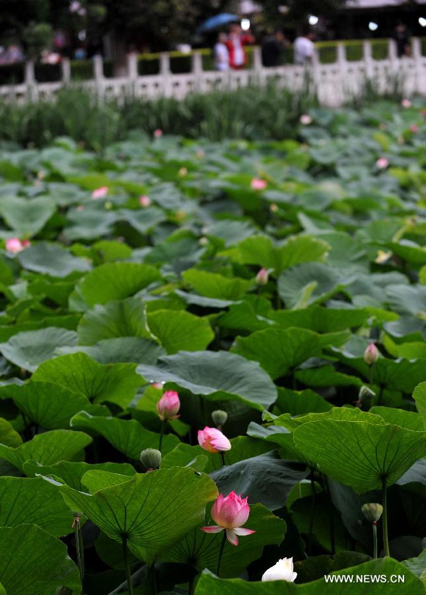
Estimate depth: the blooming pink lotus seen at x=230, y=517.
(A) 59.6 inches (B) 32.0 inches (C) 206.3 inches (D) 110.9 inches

D

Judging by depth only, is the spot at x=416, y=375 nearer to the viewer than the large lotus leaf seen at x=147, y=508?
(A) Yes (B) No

B

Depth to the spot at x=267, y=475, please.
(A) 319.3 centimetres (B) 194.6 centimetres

A

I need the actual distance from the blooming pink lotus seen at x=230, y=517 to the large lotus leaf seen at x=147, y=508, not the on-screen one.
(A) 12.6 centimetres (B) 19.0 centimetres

B

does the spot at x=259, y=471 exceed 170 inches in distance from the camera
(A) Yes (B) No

B

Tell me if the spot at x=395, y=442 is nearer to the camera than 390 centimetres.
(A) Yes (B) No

A

